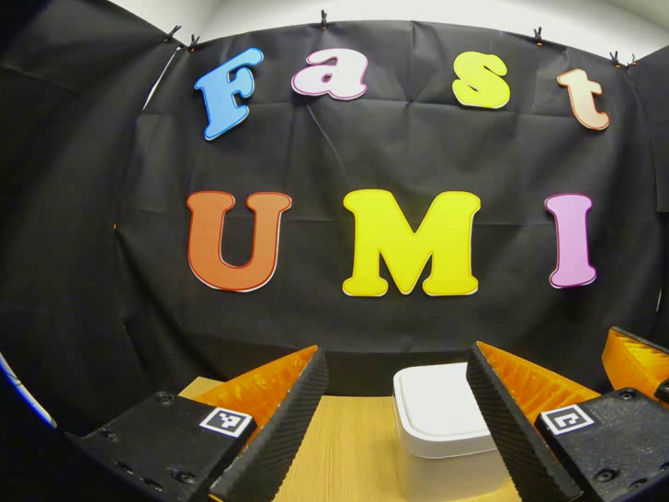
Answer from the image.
Give the depth of the surface at x=465, y=283 relative to the camera. Answer in centimetres. approximately 65.1cm
If you measured straight from the surface at x=557, y=357 to the surface at x=211, y=225 with a ruler, what would you get in centimetres? approximately 102.9cm
What depth would a depth sensor at the camera report for the surface at x=211, y=225 in centimetres? approximately 67.4cm
which one closer to camera, the surface at x=580, y=313 or the surface at x=406, y=413? the surface at x=406, y=413
From the camera's point of view, is the surface at x=300, y=153 more than 130cm away? Return a boolean. false
